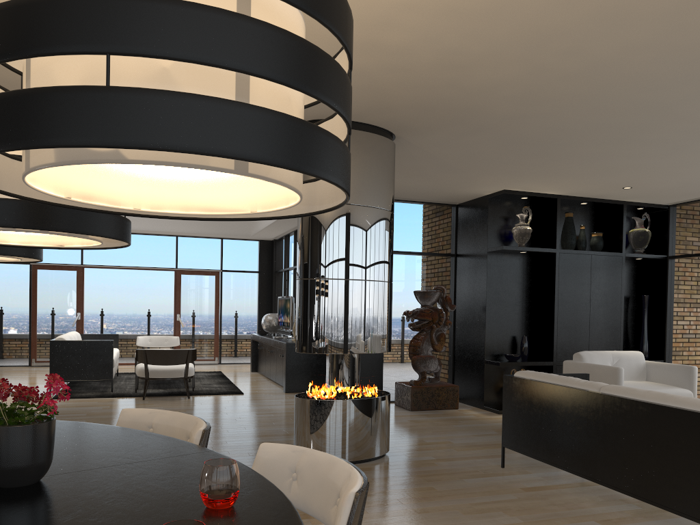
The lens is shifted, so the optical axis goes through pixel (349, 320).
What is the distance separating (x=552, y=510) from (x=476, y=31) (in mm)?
2872

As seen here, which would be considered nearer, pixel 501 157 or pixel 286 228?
pixel 501 157

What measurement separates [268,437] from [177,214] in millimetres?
4877

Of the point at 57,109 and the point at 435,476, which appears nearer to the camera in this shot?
the point at 57,109

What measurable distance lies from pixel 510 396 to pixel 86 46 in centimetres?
447

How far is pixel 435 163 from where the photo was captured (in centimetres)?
607

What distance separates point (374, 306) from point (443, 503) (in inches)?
66.4

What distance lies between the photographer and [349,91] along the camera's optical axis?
33.7 inches

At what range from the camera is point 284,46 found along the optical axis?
71cm

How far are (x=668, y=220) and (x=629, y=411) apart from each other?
5694mm

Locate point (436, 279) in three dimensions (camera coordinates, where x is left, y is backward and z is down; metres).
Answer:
(-1.20, -8.39, -0.56)

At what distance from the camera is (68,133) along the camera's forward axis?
636mm

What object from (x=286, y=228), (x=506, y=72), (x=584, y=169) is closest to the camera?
(x=506, y=72)

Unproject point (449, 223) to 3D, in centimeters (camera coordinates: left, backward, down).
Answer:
(-139, -844, -136)

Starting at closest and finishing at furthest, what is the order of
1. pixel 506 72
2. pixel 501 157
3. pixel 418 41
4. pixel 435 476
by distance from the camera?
pixel 418 41 → pixel 506 72 → pixel 435 476 → pixel 501 157

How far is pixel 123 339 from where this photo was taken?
14182mm

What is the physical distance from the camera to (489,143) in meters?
5.34

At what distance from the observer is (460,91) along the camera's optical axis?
160 inches

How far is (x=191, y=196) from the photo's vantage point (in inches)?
36.5

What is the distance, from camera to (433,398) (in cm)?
756

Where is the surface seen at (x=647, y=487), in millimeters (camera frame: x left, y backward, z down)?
(-1699, -3452, 958)

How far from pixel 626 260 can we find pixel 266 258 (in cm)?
753

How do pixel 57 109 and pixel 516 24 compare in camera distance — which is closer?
pixel 57 109
